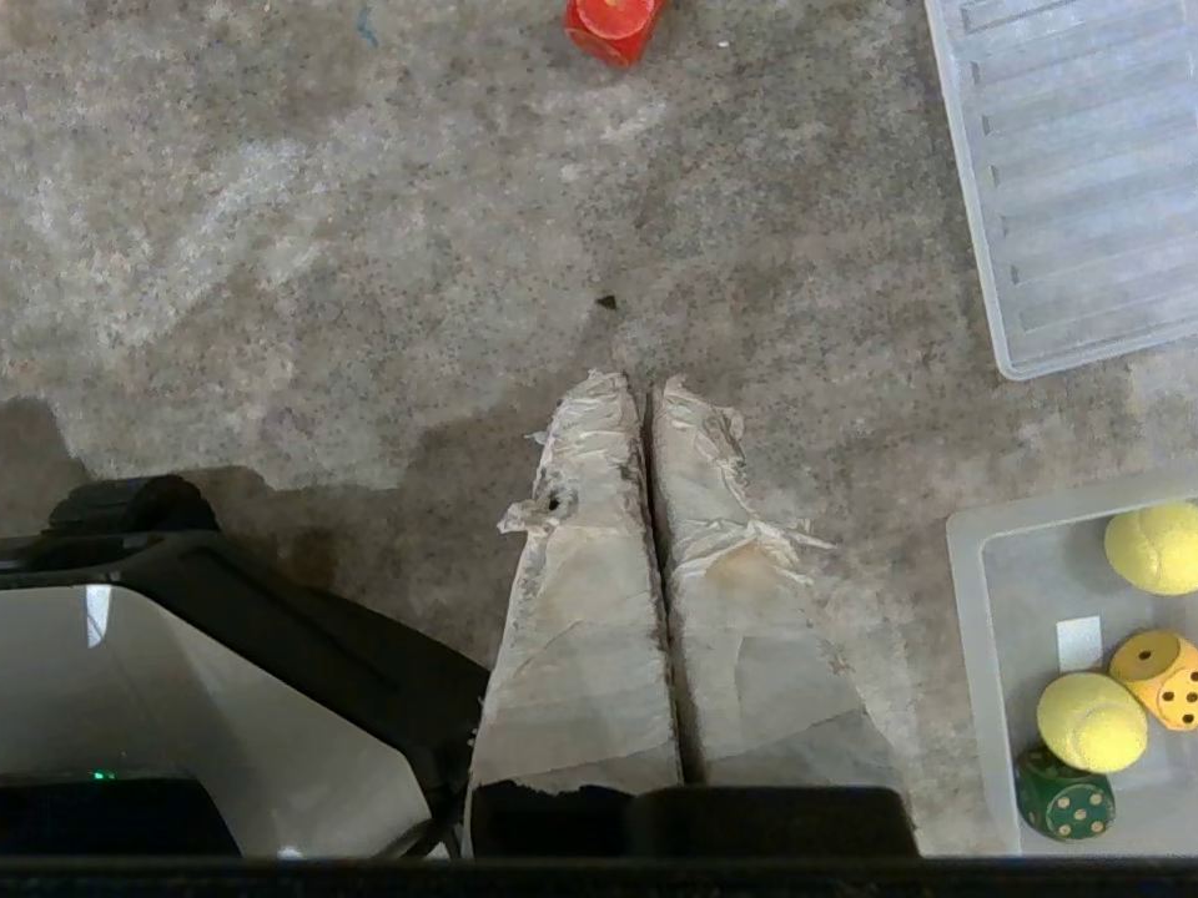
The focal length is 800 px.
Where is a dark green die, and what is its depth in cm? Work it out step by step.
Position in the image: (1062, 793)
Endpoints: (1044, 833), (1076, 768)
Span in pixels = √((1076 - 1044)² + (833 - 768)²) = 72 px
Physical span ≈ 5.1 cm
Distance from the camera = focal length · physical span / span in pixels = 800 · 5.1 / 72 = 56.7 cm
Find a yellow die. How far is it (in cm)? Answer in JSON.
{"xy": [1162, 669], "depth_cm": 53.2}
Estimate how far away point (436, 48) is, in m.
0.525
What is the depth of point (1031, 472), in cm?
55.6
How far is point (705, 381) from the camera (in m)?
0.557
